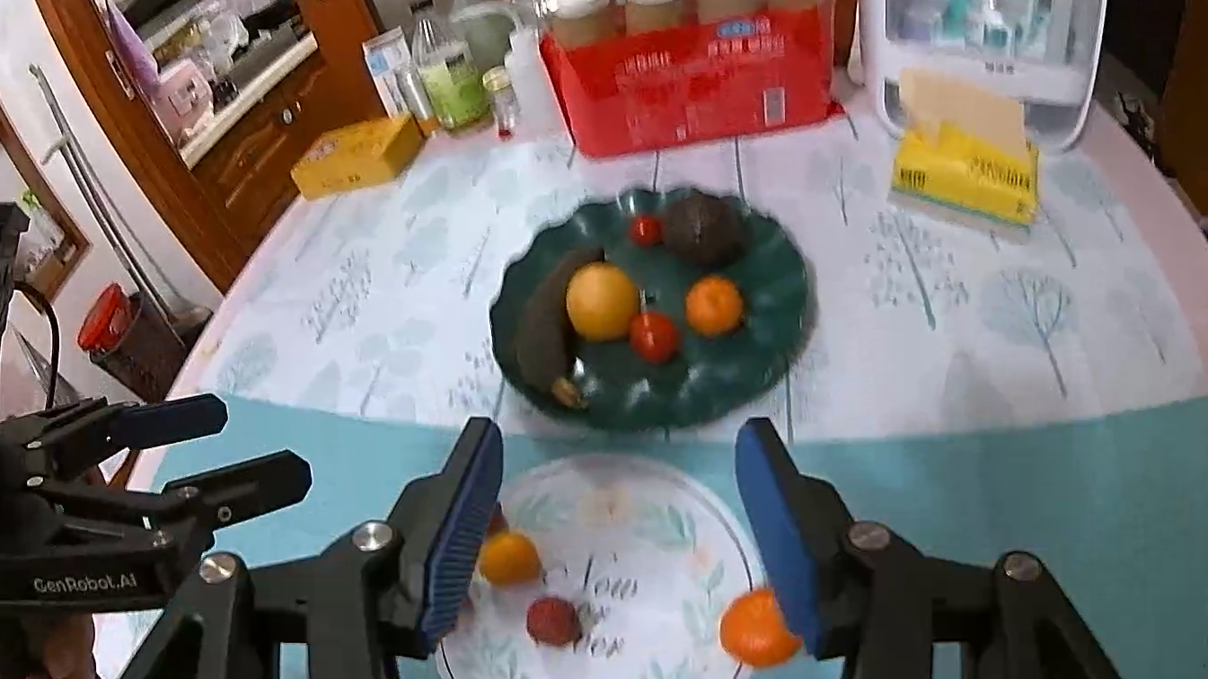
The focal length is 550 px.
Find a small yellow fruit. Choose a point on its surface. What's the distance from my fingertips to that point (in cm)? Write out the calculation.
Where the fingertips would meet: pixel (623, 436), depth ≈ 12.9 cm
Small yellow fruit: pixel (604, 297), depth ≈ 38.0 cm
Ahead = object depth - fingertip depth = 38.0 - 12.9 = 25.1 cm
Right of the fingertips ≈ -1.1 cm
Down from the fingertips ≈ -2.8 cm
Straight-line distance = sqrt(ahead^2 + right^2 + down^2) = sqrt(25.1^2 + (-1.1)^2 + (-2.8)^2) = 25.3 cm
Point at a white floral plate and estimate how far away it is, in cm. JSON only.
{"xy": [639, 545], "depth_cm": 30.1}
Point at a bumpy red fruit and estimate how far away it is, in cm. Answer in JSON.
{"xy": [553, 622], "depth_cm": 25.4}
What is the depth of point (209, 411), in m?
0.193
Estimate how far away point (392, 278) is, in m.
0.526
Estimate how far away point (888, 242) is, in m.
0.418
